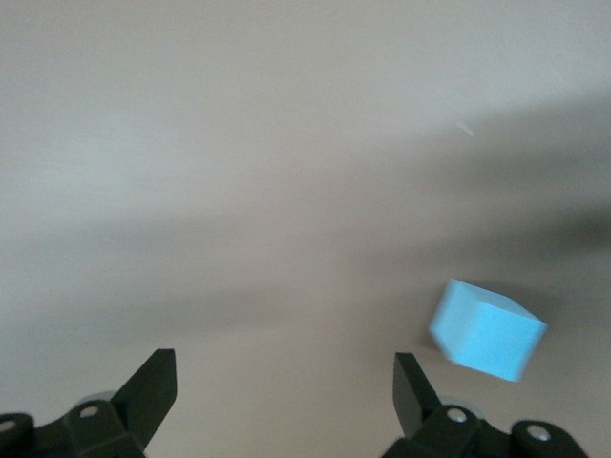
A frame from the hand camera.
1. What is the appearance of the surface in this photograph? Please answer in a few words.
A plain, smooth, greyish-beige surface
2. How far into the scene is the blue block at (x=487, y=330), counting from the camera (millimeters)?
297 mm.
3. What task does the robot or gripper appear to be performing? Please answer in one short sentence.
The open gripper appears to be positioned to pick up a light blue block.
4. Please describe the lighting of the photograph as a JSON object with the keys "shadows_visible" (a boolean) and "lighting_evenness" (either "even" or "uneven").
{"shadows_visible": true, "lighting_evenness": "uneven"}
